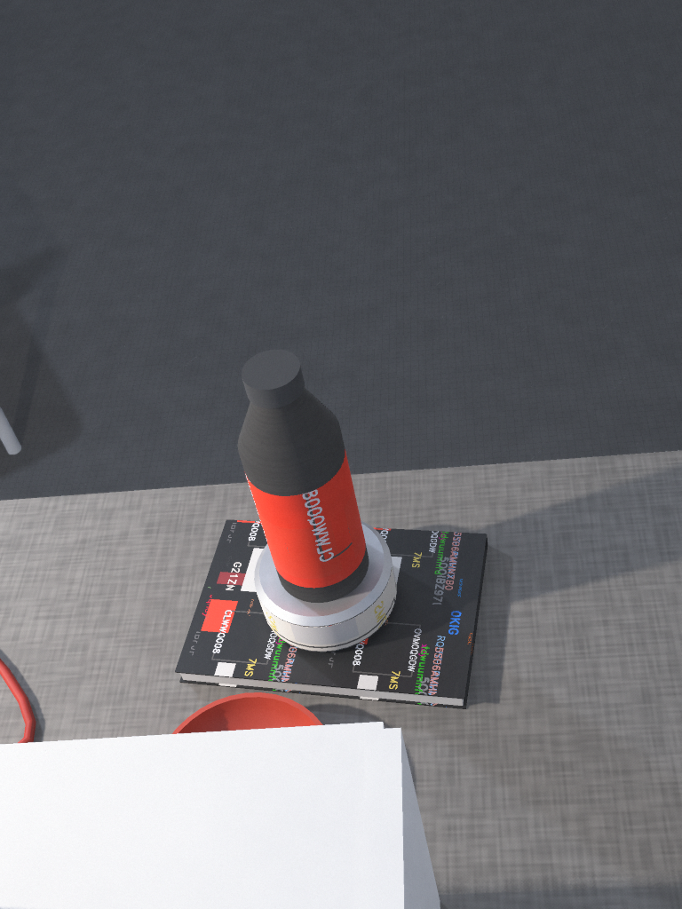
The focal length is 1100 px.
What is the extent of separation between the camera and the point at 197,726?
2.074 feet

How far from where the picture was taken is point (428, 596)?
68.2cm

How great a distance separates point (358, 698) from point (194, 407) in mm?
1590

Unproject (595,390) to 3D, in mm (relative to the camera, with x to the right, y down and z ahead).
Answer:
(477, -121, 2057)

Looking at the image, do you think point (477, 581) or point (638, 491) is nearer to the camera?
point (477, 581)

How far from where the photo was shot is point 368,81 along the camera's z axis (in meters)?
3.003

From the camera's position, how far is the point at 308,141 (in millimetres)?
2832

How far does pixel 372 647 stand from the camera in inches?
26.06

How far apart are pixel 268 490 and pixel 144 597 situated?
0.194 meters

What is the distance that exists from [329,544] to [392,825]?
0.221 meters

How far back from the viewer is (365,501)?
760mm

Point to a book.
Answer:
(368, 669)

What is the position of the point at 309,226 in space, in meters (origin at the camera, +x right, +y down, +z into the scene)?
(-0.074, -0.533, 2.568)

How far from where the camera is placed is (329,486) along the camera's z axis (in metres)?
0.584

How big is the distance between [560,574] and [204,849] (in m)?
0.344

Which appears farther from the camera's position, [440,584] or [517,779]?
[440,584]

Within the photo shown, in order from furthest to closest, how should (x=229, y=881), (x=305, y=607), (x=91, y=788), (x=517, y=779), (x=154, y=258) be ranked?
(x=154, y=258)
(x=305, y=607)
(x=517, y=779)
(x=91, y=788)
(x=229, y=881)

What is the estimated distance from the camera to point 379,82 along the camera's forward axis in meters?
2.986
